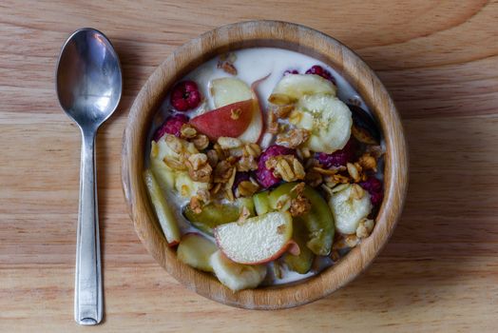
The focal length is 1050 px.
Depth estimate for the breakfast cereal bowl near x=264, y=164, please. Measure in inches. Leave out the unit. 21
Depth estimate for the green apple slice near x=162, y=209, please. Measure in inches. Leave out the unit. 21
Depth estimate for the wooden bowl near x=281, y=41, please. Measure in inches. Leave out the unit. 21
